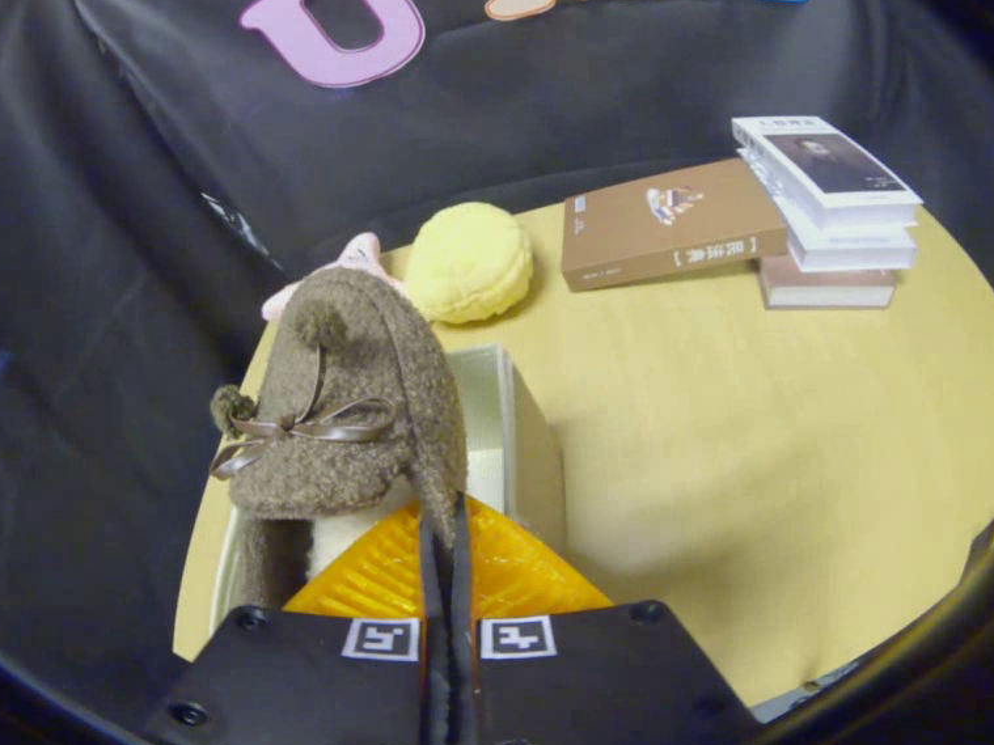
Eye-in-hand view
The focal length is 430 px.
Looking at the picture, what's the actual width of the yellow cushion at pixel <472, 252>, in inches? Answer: Roughly 5.4 inches
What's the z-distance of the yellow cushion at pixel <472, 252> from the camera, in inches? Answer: Roughly 18.0 inches
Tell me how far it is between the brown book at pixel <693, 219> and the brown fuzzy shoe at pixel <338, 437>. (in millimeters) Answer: Roughly 454 millimeters
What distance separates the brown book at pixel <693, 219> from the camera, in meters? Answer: Roughly 0.408 meters
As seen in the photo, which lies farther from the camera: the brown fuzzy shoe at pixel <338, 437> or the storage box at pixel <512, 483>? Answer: The storage box
